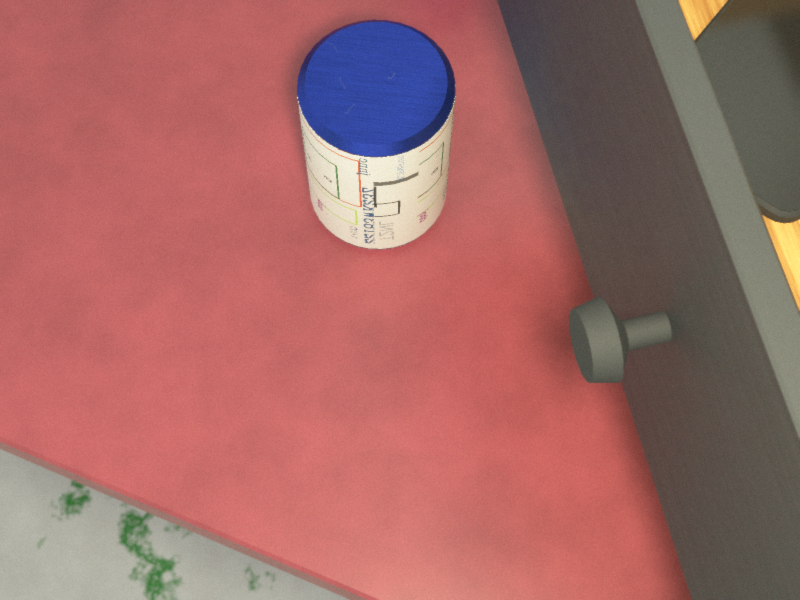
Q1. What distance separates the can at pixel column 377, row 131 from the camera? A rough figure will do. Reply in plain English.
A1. It's about 562mm away.

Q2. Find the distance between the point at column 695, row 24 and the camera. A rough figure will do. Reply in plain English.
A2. Around 518mm.

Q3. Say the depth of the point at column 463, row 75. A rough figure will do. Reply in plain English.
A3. I'd estimate 702mm.

